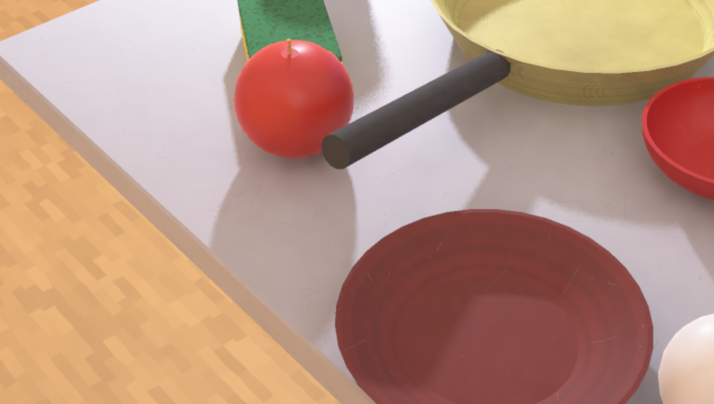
the plate at (494,323) distance from viewpoint: 57 cm
depth of the spot at pixel (542,333): 57 cm
deeper object, the spot at pixel (328,189) vs the pan at (560,37): the pan at (560,37)
the bowl at (709,137) distance from viewpoint: 69 cm
the spot at pixel (682,125)/the spot at pixel (629,276) closer to camera: the spot at pixel (629,276)
which nearer the spot at pixel (280,69) or the spot at pixel (107,84): the spot at pixel (280,69)
the spot at pixel (567,243) distance from viewpoint: 60 cm
